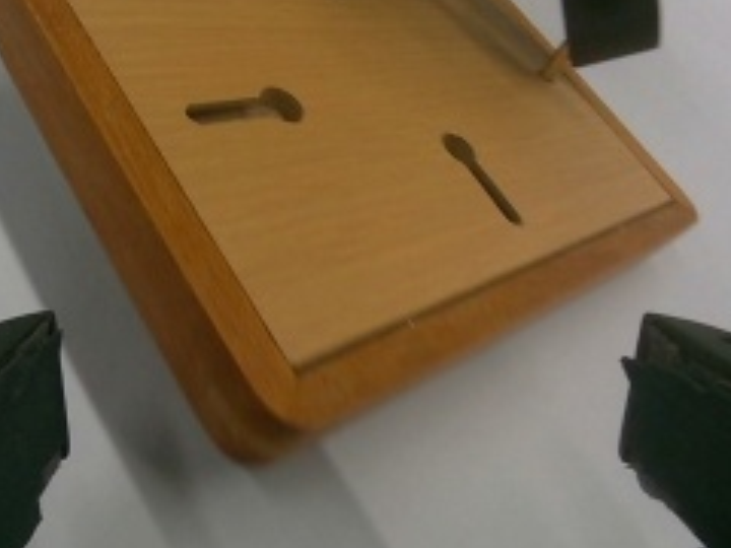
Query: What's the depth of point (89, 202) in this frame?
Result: It's 11.9 cm away.
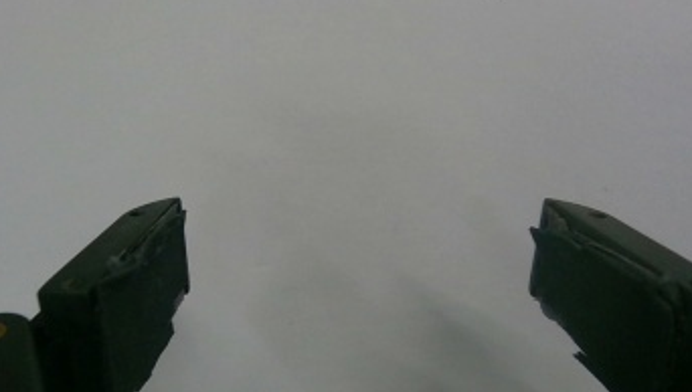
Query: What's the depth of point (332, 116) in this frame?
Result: It's 16.5 cm away.
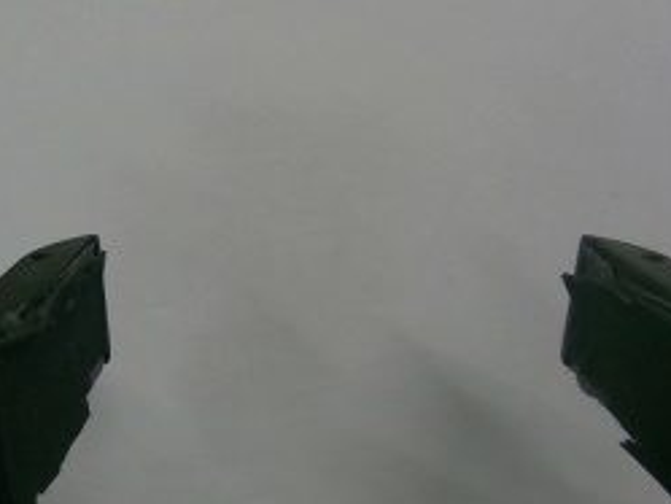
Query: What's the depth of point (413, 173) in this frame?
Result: It's 15.5 cm away.
